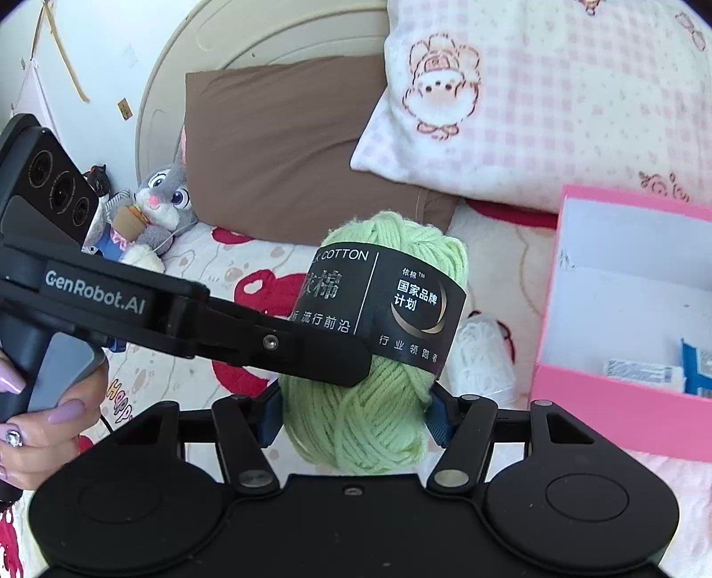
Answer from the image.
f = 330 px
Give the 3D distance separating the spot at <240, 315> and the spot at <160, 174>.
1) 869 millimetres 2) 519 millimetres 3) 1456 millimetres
1
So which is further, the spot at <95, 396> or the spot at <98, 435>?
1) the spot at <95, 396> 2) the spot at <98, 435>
2
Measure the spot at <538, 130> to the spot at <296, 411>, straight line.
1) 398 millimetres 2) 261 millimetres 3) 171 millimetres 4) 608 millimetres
1
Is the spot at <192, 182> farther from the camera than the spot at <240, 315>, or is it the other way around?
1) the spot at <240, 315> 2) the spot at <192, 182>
2
